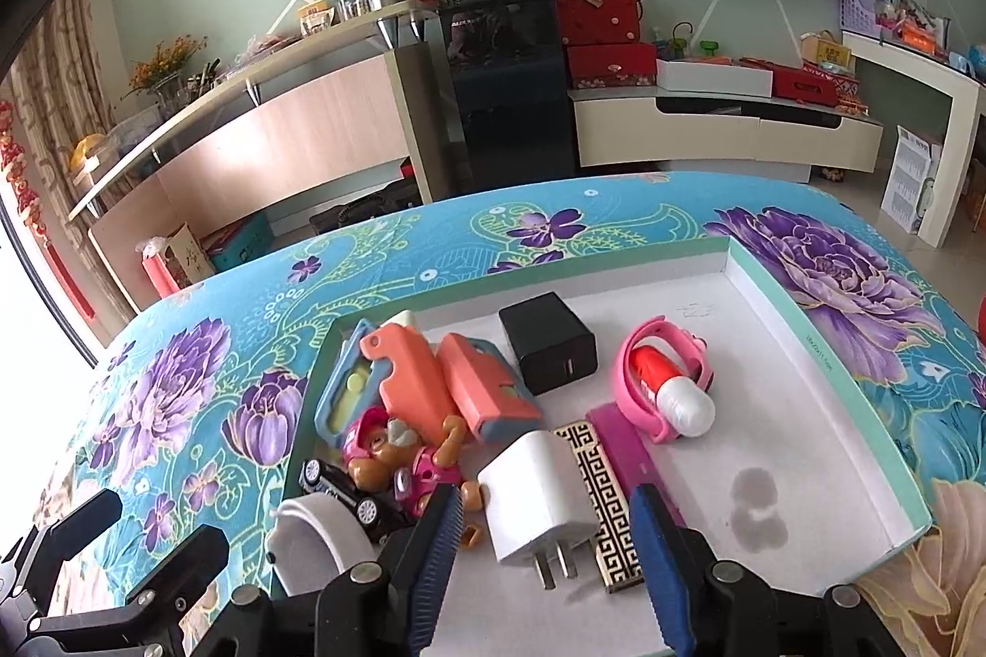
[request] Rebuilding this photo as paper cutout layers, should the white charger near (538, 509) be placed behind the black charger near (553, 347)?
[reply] no
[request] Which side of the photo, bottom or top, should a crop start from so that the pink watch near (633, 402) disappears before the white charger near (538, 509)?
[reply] top
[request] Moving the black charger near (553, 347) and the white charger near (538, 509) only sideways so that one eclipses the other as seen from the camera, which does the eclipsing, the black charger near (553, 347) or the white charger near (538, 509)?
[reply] the white charger
